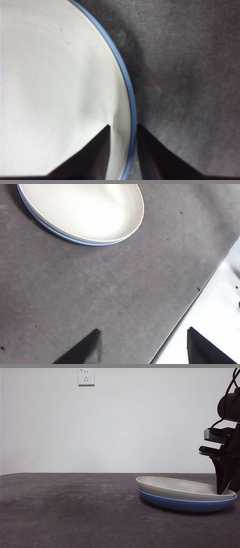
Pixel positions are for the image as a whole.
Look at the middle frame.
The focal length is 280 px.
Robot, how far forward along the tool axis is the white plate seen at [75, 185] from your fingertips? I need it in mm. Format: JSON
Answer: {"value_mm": 373}
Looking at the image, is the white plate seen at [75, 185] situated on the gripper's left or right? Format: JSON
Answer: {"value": "left"}
